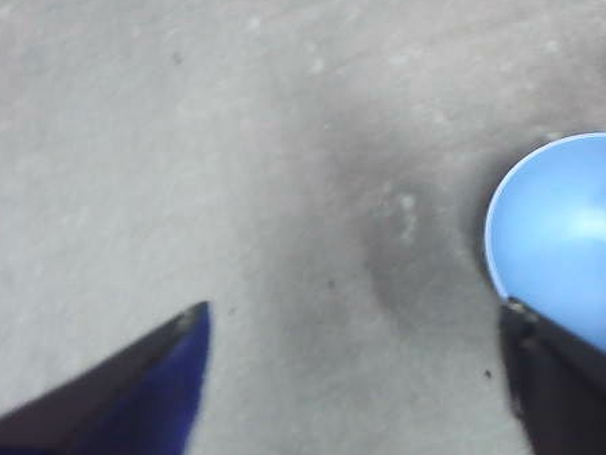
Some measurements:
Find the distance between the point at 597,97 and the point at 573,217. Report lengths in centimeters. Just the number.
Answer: 12.0
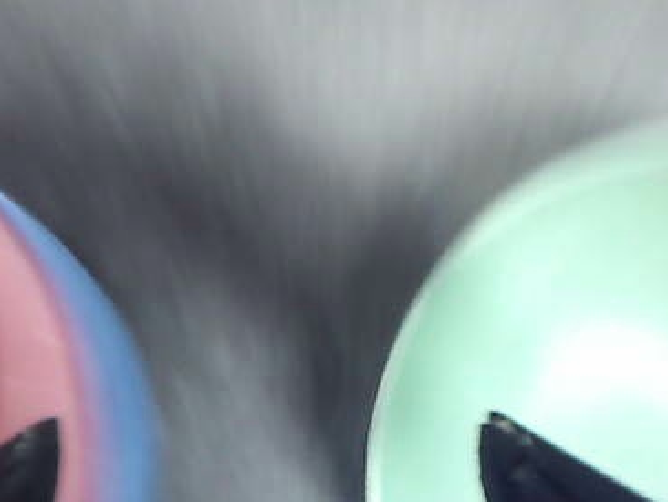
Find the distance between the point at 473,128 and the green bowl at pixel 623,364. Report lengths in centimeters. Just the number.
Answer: 8.3
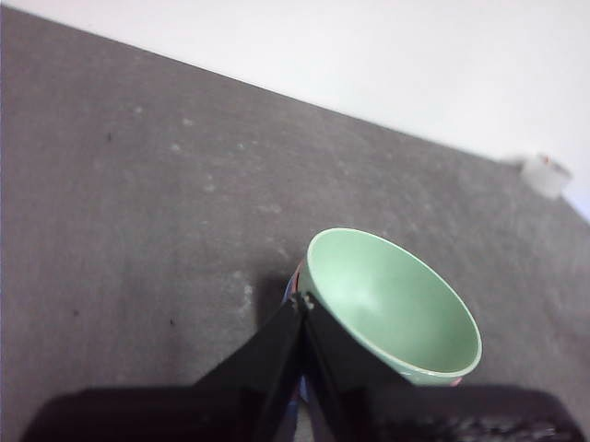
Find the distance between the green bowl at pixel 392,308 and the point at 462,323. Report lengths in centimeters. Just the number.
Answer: 6.4
